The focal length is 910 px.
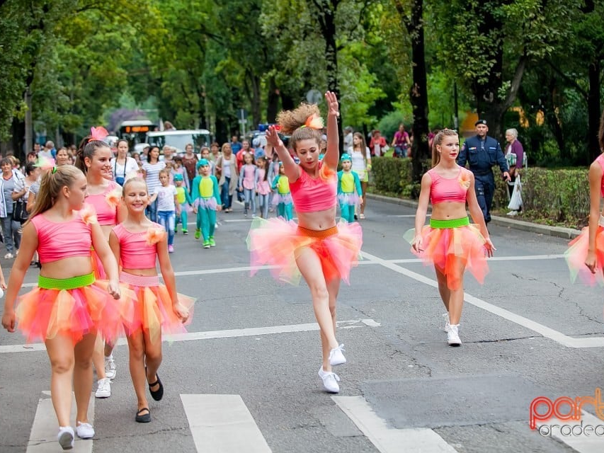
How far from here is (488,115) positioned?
23.5 meters

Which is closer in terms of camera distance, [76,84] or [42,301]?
[42,301]

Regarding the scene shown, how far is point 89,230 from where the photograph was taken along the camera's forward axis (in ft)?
19.3

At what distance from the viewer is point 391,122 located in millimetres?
58405

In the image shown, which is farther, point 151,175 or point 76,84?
point 76,84

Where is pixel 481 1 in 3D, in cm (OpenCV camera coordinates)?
(445, -556, 2247)

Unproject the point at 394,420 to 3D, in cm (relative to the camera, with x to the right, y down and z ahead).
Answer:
(60, 126, 592)

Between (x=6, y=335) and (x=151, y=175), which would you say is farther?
(x=151, y=175)

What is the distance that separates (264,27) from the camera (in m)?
33.8

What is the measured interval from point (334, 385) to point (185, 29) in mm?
48373

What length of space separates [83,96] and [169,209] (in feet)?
152

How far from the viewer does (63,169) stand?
586cm

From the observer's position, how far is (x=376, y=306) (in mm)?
10120

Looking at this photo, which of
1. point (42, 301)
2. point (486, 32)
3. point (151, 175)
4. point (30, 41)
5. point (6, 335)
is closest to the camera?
point (42, 301)

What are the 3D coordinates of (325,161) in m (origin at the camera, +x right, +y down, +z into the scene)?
(0.18, -0.50, 6.98)

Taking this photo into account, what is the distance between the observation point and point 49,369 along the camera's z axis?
801cm

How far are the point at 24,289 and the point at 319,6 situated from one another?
20496mm

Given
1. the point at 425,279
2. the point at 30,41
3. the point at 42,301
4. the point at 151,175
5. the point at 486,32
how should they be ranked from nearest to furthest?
the point at 42,301 → the point at 425,279 → the point at 151,175 → the point at 486,32 → the point at 30,41

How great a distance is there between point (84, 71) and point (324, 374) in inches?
2129

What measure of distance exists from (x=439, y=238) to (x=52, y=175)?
3.86 m

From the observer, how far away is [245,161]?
902 inches

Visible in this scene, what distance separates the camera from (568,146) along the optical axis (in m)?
28.9

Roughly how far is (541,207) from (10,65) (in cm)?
1427
